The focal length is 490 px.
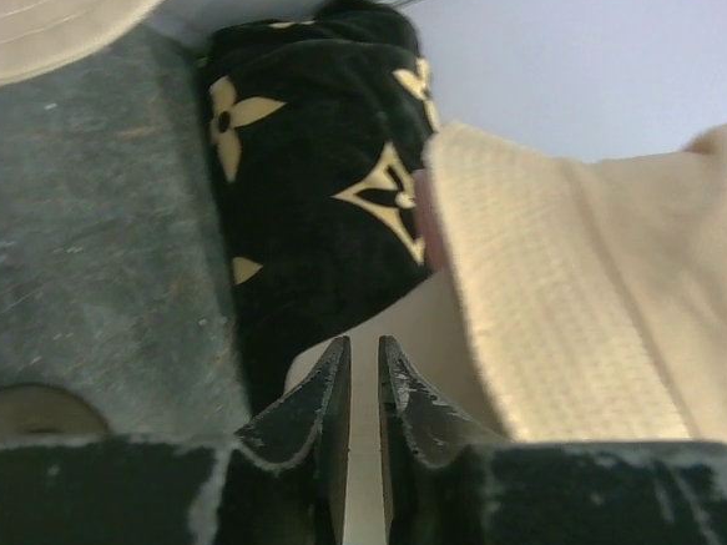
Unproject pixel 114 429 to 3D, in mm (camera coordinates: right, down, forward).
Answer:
(-200, 126, 387)

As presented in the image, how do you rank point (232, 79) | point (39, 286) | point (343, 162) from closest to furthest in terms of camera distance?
point (39, 286) < point (343, 162) < point (232, 79)

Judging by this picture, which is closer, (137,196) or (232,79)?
(137,196)

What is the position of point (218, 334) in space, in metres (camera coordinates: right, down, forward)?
(-0.173, 0.075, 0.584)

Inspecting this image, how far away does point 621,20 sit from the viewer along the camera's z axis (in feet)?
2.362

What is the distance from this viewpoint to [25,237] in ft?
1.189

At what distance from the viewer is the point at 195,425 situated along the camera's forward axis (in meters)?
0.487

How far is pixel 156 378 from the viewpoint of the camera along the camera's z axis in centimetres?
45.5

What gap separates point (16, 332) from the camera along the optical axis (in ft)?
1.092

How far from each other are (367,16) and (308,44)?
0.127m

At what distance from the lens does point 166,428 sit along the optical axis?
44.7cm

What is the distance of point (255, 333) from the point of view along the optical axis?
620mm

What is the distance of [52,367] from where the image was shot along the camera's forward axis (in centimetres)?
35.2

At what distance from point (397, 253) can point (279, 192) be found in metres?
0.166

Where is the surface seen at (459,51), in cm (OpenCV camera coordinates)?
(15.0, -34.5, 76.2)

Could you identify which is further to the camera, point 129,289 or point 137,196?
point 137,196

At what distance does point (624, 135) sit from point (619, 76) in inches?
3.45

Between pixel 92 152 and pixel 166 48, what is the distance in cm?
28.7

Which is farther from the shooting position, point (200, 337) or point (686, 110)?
point (686, 110)

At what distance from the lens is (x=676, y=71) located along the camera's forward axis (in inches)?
27.99

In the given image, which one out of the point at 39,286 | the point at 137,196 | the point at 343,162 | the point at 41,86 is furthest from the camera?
the point at 343,162

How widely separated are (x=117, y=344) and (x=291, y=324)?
8.56 inches

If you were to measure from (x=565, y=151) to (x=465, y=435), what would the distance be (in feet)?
2.488
